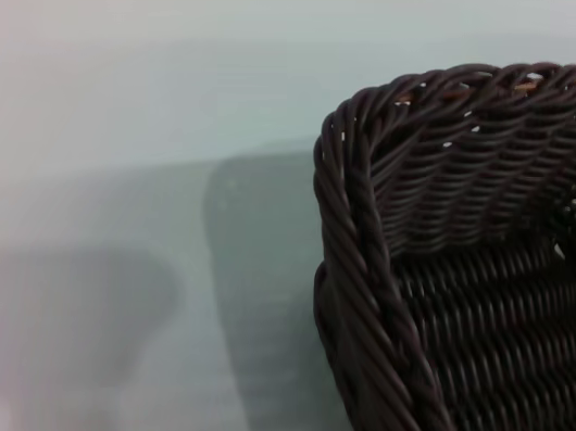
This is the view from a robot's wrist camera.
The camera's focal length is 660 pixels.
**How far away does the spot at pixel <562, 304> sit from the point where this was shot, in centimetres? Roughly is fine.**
Approximately 32 centimetres

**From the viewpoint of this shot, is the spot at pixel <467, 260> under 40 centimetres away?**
Yep

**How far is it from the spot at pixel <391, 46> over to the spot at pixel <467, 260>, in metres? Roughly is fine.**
Approximately 0.13 metres

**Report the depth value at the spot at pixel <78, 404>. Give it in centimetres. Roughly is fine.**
Approximately 23 centimetres

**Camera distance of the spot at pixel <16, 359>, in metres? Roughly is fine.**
Approximately 0.23 metres

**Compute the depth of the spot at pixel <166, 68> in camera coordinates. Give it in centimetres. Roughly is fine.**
Approximately 31 centimetres

